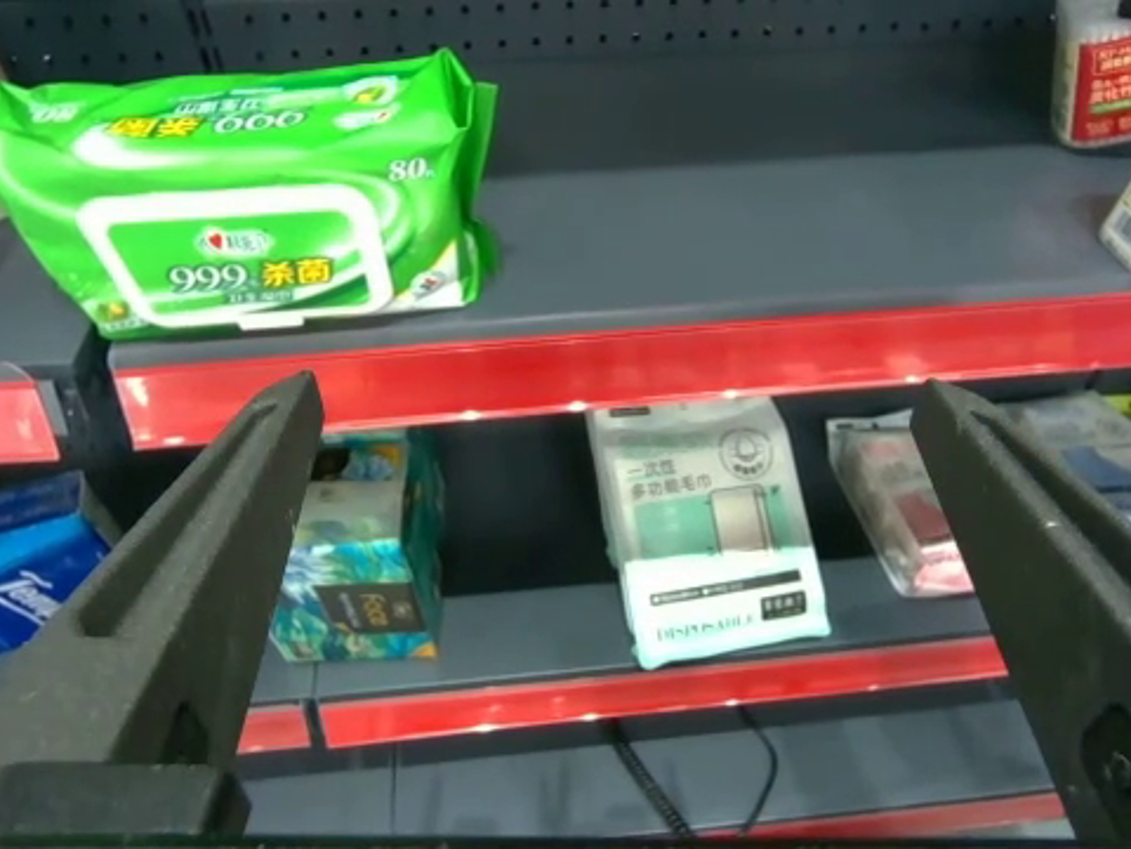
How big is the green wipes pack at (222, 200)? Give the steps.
Actual span ≈ 19.0 cm
Endpoints: (11, 215), (478, 182)
Apparent span = sqrt((478 - 11)^2 + (215 - 182)^2) = 468 px
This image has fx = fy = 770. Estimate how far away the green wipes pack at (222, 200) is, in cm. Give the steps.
Distance from the camera = focal length * actual span / apparent span = 770 * 19.0 / 468 = 31.3 cm
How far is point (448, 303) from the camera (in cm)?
37.2
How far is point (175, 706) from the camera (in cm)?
8.1
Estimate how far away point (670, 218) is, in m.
0.43
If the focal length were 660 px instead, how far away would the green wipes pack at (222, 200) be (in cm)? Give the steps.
Distance from the camera = focal length * actual span / apparent span = 660 * 19.0 / 468 = 26.8 cm
